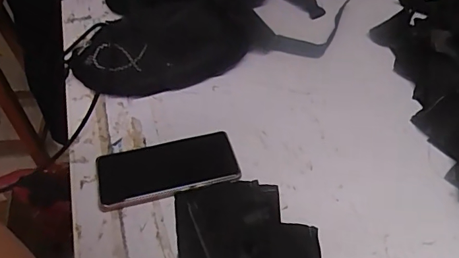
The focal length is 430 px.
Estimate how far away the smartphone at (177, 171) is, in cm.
51.4
